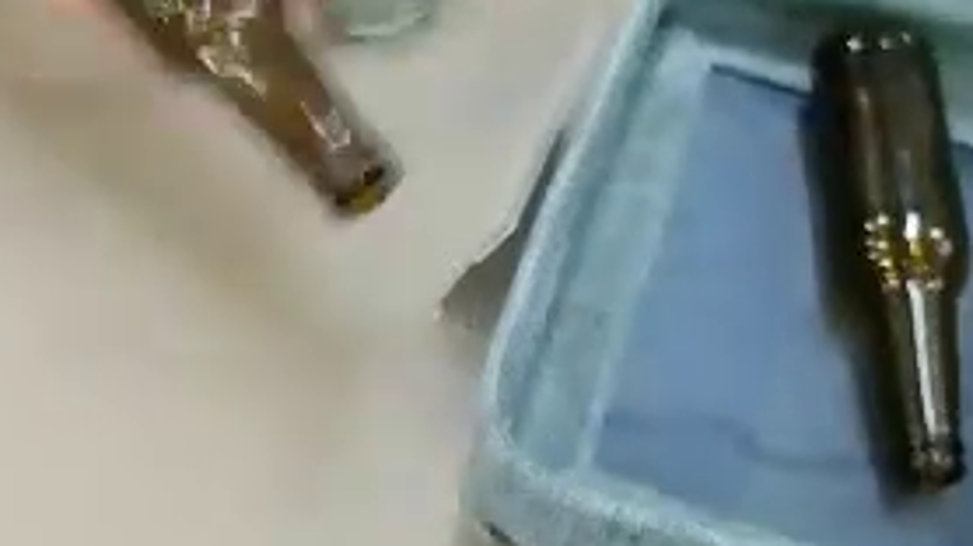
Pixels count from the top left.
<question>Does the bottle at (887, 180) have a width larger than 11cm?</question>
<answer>No</answer>
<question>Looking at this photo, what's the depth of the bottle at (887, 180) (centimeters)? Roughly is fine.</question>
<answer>49</answer>
